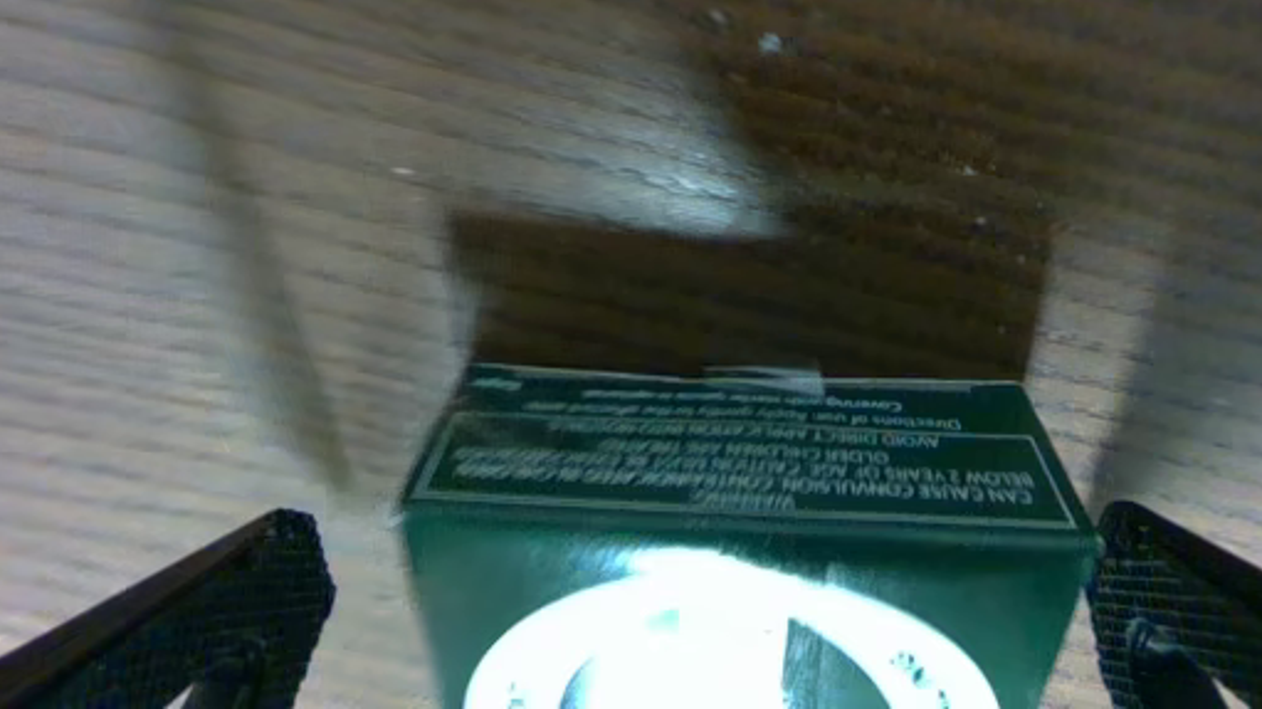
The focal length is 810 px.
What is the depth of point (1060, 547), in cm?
6.7
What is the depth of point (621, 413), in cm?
8.2
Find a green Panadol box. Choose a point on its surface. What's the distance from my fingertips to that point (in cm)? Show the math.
Where the fingertips would meet: pixel (675, 549), depth ≈ 9.5 cm
Green Panadol box: pixel (759, 539), depth ≈ 6.9 cm
Ahead = object depth - fingertip depth = 6.9 - 9.5 = -2.6 cm
Right of the fingertips ≈ 0.8 cm
Down from the fingertips ≈ -1.0 cm
Distance = √(ahead² + right² + down²) = √((-2.6)² + 0.8² + (-1.0)²) = 2.9 cm
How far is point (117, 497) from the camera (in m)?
0.104
